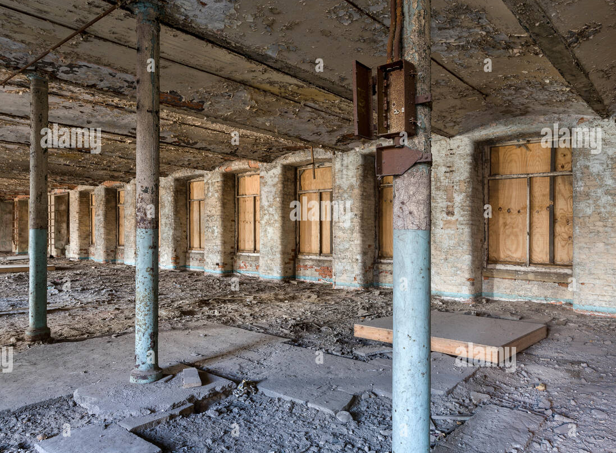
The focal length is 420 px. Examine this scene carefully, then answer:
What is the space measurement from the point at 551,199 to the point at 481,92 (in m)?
2.48

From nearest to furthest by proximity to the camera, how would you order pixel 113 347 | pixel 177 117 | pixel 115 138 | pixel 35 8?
1. pixel 35 8
2. pixel 113 347
3. pixel 177 117
4. pixel 115 138

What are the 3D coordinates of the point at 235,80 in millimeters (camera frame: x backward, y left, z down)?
(-5401, 920, -1859)

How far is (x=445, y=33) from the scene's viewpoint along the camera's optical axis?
13.1 ft

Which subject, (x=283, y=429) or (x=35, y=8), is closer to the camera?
(x=283, y=429)

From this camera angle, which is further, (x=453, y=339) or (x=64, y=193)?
(x=64, y=193)

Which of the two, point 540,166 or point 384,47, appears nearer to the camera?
point 384,47

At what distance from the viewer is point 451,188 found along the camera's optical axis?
7.43 m

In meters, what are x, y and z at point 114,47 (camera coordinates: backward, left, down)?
(-4.42, 2.00, -1.84)

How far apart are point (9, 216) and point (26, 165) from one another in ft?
41.2

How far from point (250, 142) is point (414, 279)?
7713 mm

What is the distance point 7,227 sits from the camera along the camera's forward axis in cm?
2213

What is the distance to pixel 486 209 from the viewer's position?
294 inches

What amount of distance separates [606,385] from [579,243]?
3.38m

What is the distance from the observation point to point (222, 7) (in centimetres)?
365

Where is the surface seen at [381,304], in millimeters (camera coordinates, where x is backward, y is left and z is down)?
(-6986, -1249, 1325)

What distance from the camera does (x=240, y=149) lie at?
9.65 metres

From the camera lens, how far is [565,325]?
539 centimetres

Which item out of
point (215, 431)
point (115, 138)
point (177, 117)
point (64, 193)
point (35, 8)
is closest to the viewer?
point (215, 431)

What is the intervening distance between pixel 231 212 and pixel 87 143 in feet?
13.4

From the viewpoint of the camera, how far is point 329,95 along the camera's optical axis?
5.87 meters

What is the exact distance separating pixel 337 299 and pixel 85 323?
4.05 metres

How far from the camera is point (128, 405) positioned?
116 inches
